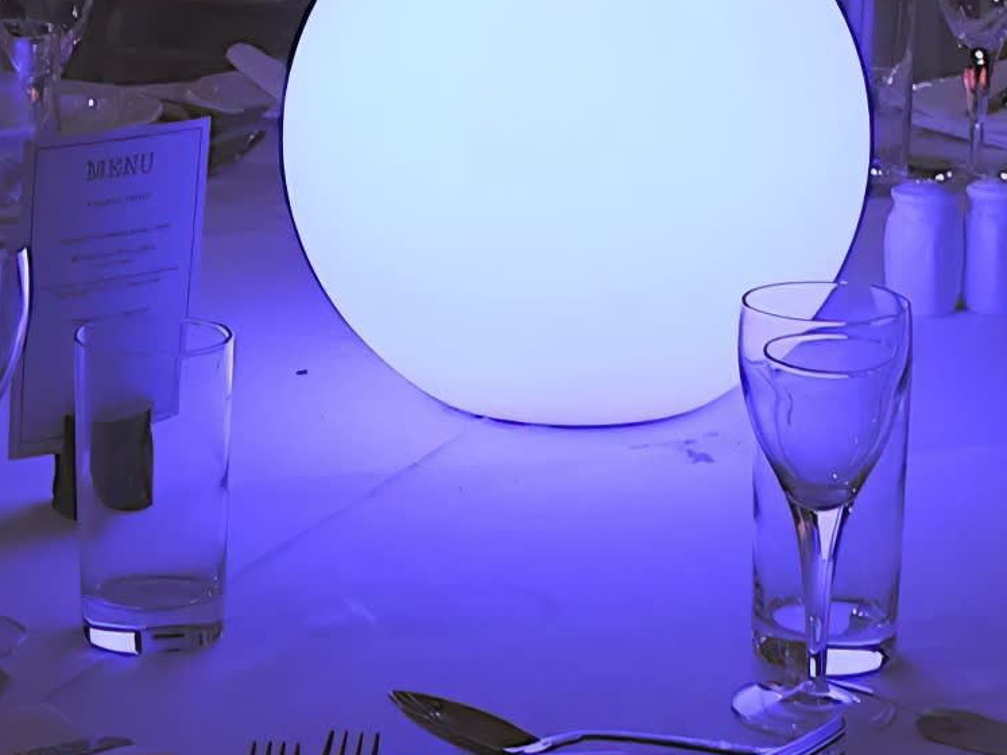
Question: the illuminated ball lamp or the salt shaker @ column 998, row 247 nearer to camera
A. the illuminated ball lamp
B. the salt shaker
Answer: A

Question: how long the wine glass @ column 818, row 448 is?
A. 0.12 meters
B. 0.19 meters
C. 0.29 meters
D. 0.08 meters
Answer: B

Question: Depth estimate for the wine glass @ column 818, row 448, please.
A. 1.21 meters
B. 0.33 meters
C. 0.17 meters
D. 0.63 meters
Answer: A

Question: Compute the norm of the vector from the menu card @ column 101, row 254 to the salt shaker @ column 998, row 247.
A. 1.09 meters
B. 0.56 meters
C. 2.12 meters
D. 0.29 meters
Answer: B

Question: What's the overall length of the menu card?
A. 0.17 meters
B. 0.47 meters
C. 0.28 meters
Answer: A

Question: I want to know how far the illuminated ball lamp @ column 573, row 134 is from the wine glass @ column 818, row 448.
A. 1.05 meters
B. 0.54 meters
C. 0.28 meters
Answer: C

